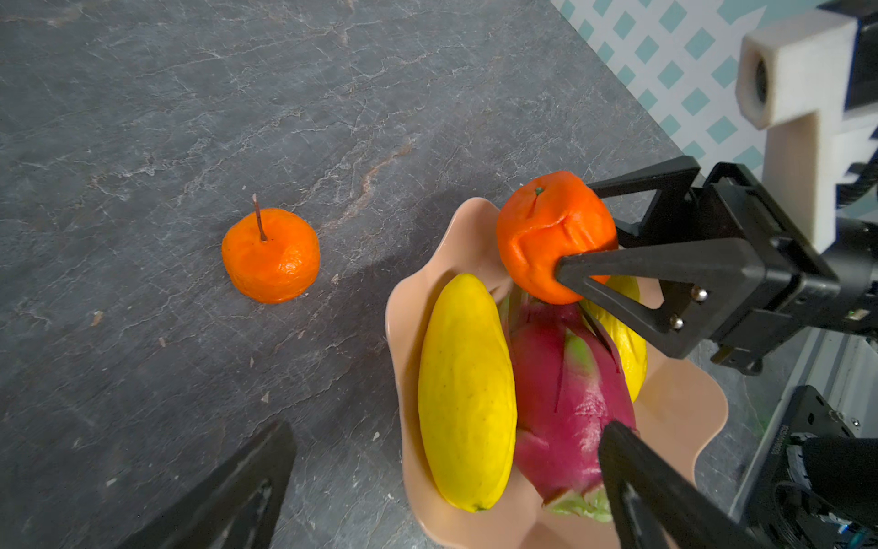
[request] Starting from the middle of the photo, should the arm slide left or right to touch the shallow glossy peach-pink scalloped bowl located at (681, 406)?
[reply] right
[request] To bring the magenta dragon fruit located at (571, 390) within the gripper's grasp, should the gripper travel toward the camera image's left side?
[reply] no
